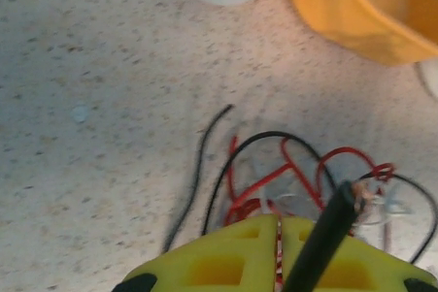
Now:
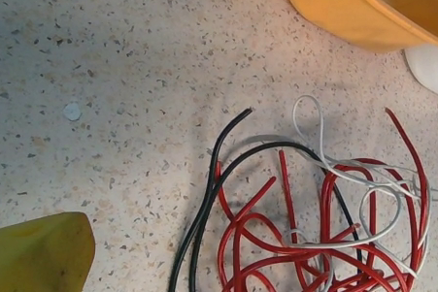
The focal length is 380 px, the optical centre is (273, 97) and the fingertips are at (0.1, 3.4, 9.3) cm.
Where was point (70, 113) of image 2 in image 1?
[77, 115]
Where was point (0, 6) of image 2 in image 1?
[19, 16]
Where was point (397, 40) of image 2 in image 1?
[406, 52]
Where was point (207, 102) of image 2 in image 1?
[208, 109]
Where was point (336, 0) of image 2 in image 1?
[341, 13]
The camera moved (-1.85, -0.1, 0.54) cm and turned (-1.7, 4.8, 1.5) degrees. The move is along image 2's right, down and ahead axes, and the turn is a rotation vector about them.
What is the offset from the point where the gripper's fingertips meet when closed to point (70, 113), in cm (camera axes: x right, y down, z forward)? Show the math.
Match in image 1: (77, 115)
Lens distortion: small
Corrected for the turn = (77, 115) rotated by (1.7, -4.8, -1.5) degrees = (35, 110)
Shift in x = 35 - 70 = -35 px
Pixels from centre = 35 - 273 = -238 px
Depth = (focal length * move right - pixels from centre * move ahead) / shift = (380 * (-1.85) - (-238) * 0.54) / (-35) = (-703 - (-128.52)) / (-35) = -574.48 / (-35) = 16.4 cm
Right of the camera = (x - centre x) * depth / focal length = (70 - 273) * 16.4 / 380 = -8.8 cm
Down from the camera = (y - centre y) * depth / focal length = (113 - 97) * 16.4 / 380 = 0.7 cm
From the fingertips = (right, down, depth) - fingertips = (-8.8, 0.7, 16.4) - (0.1, 3.4, 9.3) = (-8.9, -2.7, 7.1) cm
Is that point where the fingertips would close? no
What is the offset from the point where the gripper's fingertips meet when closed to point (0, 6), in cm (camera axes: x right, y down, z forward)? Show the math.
Match in image 1: (19, 16)
Lens distortion: small
Corrected for the turn = (19, 16) rotated by (1.7, -4.8, -1.5) degrees = (-34, 6)
Shift in x = -34 - 0 = -34 px
Pixels from centre = -34 - 273 = -307 px
Depth = (focal length * move right - pixels from centre * move ahead) / shift = (380 * (-1.85) - (-307) * 0.54) / (-34) = (-703 - (-165.78)) / (-34) = -537.22 / (-34) = 15.8 cm
Right of the camera ≈ -11.5 cm
Down from the camera ≈ -3.9 cm
From the fingertips = (right, down, depth) - fingertips = (-11.5, -3.9, 15.8) - (0.1, 3.4, 9.3) = (-11.6, -7.3, 6.5) cm
Is that point where the fingertips would close? no
